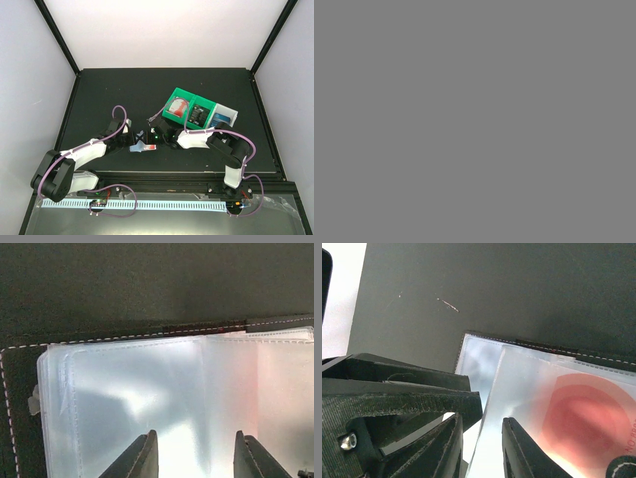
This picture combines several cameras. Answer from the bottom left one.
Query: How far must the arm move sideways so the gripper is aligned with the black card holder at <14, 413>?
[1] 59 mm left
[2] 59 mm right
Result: 1
